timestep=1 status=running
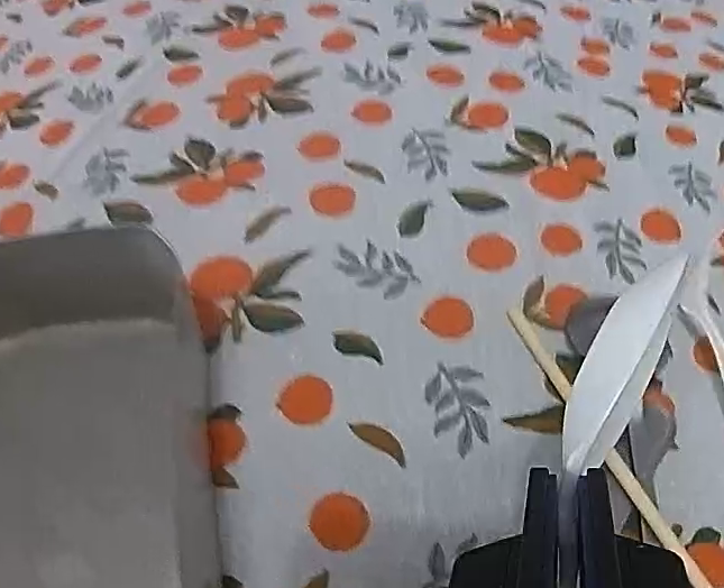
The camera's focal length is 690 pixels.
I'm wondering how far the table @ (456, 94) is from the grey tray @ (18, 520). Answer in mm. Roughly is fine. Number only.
301

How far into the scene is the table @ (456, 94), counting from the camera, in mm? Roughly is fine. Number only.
371

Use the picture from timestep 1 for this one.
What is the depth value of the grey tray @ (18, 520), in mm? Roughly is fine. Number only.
228

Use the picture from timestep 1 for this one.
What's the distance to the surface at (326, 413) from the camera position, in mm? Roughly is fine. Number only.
256

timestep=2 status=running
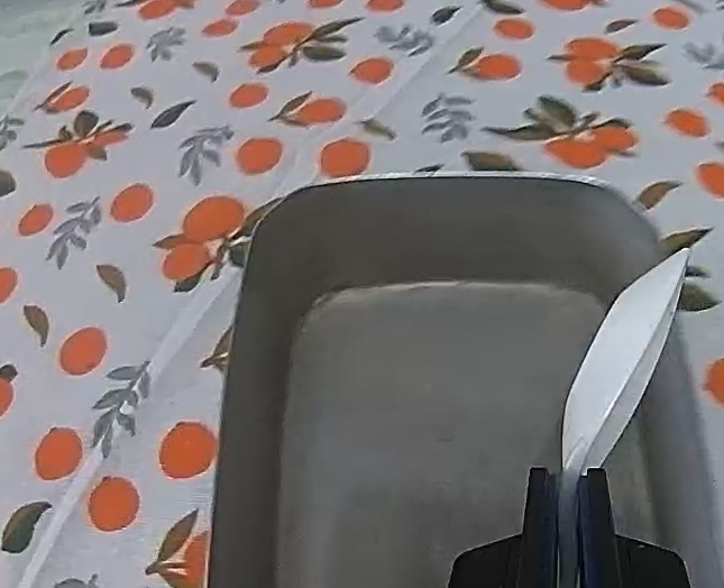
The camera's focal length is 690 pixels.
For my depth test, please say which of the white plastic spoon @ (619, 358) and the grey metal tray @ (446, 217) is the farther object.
grey metal tray

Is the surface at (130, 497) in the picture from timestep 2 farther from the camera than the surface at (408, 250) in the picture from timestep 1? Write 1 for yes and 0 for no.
0

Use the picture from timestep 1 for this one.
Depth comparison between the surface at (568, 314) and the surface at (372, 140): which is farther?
surface at (372, 140)

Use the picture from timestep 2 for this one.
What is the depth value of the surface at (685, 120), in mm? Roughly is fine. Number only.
296

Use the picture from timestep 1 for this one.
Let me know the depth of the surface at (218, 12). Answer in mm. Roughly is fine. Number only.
431

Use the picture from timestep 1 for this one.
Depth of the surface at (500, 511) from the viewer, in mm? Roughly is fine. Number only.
230

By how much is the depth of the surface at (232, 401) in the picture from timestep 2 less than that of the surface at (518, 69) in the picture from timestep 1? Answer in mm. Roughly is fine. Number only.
210

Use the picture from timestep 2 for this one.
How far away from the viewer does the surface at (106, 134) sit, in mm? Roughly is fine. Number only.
333

